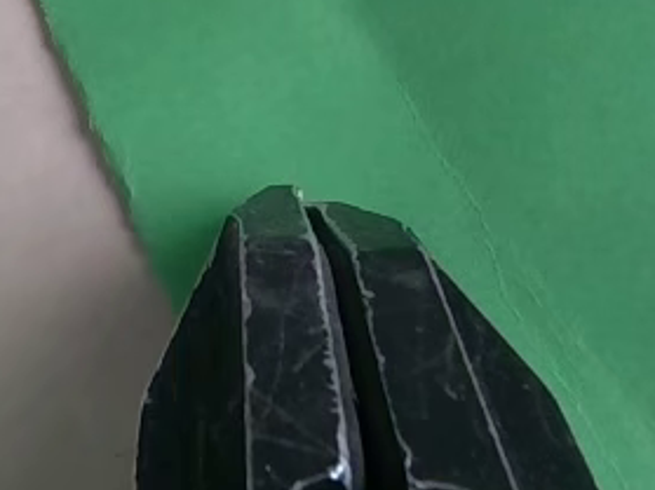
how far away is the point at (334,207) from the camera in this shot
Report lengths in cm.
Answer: I'd say 8.6 centimetres.
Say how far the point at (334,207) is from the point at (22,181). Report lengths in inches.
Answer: About 1.7 inches apart.
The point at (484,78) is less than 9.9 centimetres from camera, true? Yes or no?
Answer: No
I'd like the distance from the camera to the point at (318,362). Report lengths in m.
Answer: I'd say 0.067 metres.
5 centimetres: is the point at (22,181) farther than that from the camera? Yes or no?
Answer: Yes
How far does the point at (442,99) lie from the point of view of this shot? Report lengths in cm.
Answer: Maybe 12.2 centimetres.
